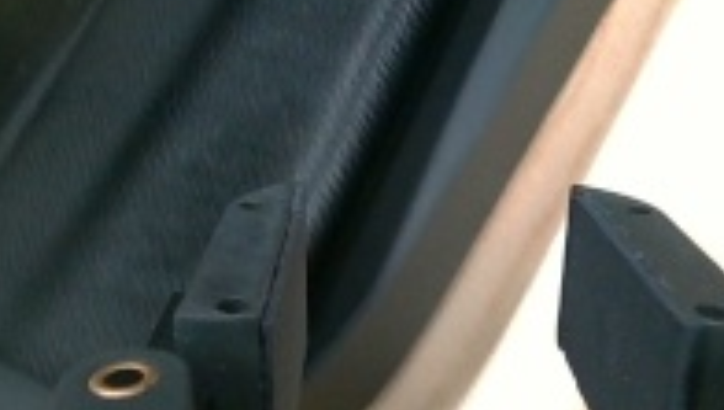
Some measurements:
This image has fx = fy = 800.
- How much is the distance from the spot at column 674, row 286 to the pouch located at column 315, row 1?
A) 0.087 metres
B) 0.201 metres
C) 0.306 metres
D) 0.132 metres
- D
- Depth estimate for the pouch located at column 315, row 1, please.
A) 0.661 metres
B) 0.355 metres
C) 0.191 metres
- C
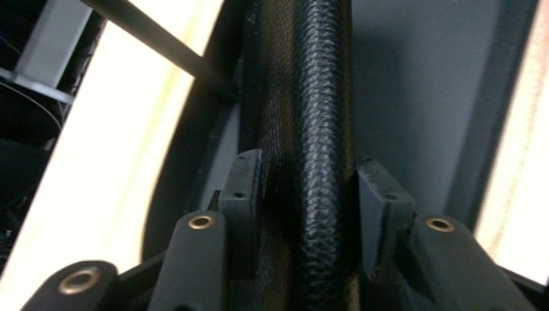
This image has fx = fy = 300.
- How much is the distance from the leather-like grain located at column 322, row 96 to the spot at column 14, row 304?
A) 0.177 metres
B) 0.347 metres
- B
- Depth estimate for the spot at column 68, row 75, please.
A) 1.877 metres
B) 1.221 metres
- B
